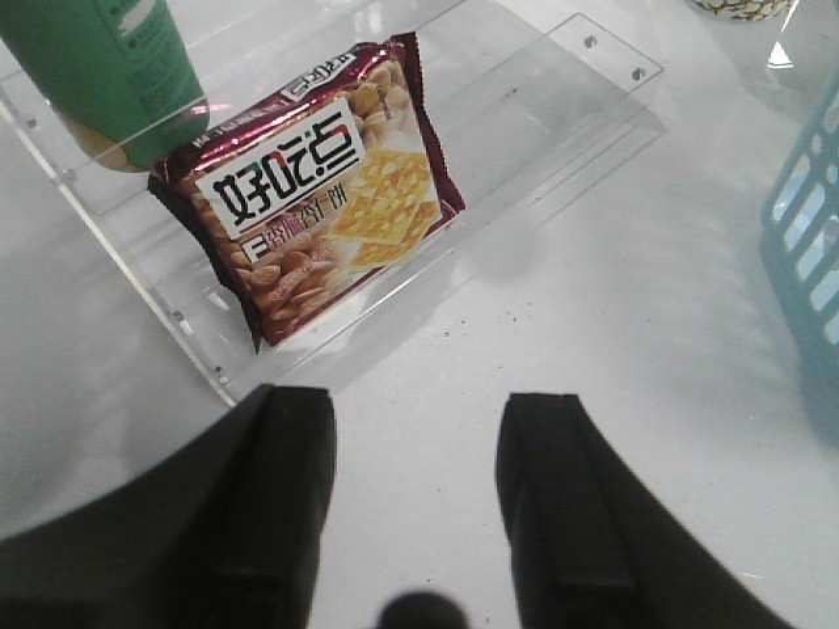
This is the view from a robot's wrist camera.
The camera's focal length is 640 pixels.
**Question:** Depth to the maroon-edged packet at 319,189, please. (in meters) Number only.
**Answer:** 0.317

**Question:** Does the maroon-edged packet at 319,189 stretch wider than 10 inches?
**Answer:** no

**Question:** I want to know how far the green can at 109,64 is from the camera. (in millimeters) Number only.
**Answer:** 261

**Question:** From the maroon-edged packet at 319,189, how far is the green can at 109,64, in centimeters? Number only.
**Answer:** 10.3

